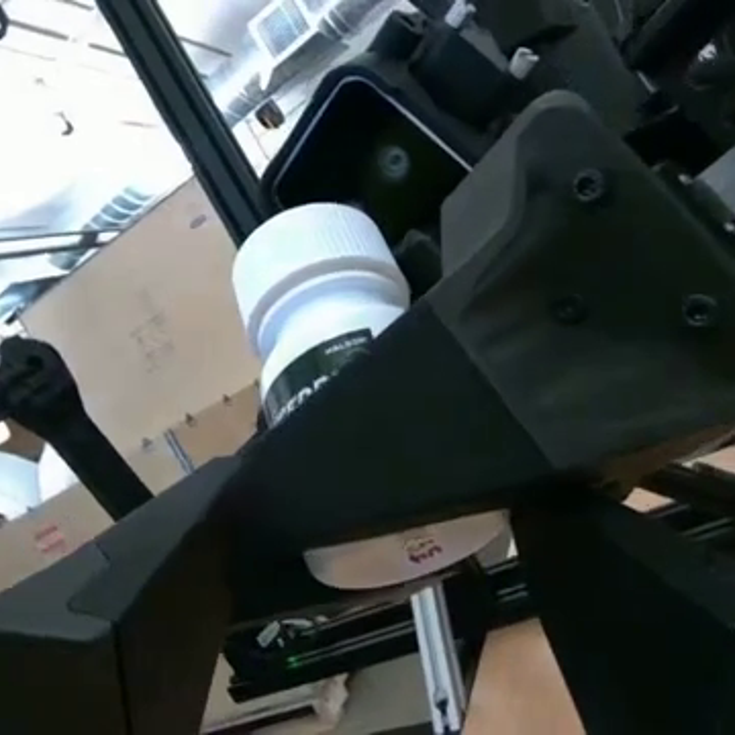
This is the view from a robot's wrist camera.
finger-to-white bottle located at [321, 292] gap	38 mm.
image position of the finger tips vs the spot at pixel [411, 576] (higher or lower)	Higher.
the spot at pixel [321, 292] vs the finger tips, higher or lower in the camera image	Higher.
